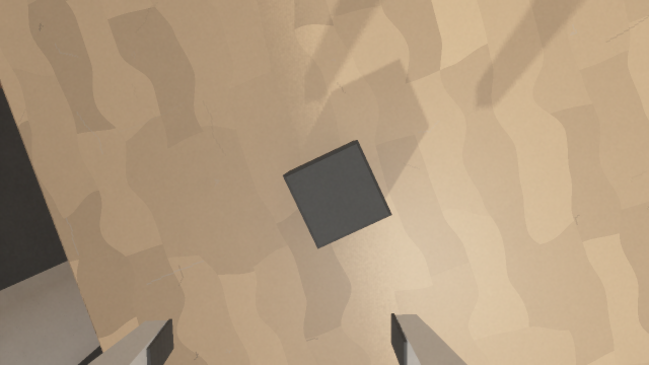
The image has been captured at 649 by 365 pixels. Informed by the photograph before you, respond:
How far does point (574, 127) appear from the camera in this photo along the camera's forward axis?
199 mm

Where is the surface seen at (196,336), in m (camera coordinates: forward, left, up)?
(0.211, 0.065, -0.077)

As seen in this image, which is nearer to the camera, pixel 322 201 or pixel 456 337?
pixel 322 201

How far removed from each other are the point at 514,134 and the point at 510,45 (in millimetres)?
42

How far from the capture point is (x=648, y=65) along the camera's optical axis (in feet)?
0.642

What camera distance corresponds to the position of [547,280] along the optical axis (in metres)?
0.206

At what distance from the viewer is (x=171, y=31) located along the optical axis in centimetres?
19.8

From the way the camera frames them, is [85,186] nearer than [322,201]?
No

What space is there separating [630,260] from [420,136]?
0.119 meters

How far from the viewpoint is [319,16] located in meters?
0.196

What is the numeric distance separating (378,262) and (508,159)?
0.260ft

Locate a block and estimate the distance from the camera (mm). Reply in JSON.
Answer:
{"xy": [337, 194], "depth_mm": 170}

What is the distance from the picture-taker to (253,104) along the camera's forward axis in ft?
0.657

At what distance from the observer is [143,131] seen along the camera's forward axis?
202mm

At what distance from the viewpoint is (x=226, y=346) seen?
0.212 metres

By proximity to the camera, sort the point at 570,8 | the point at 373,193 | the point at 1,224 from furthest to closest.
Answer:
the point at 1,224 → the point at 570,8 → the point at 373,193

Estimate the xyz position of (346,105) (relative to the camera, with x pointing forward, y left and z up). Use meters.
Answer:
(0.200, -0.010, 0.036)

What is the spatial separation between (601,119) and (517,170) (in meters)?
0.046
